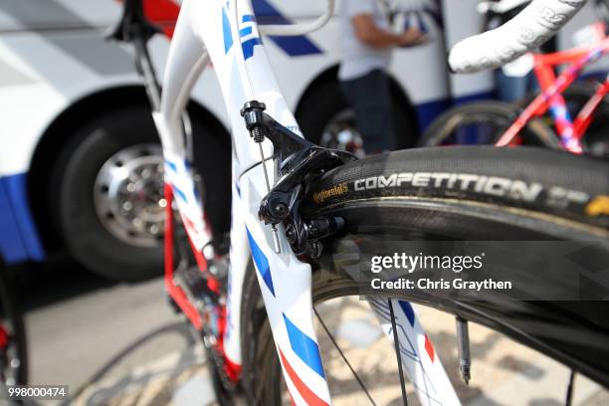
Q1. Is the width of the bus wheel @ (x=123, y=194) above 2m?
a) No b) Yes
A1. a

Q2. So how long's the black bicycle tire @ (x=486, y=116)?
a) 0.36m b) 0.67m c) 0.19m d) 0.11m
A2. b

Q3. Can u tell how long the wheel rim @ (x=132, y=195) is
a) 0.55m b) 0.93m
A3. a

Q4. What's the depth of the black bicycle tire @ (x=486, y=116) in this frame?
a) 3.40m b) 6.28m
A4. a

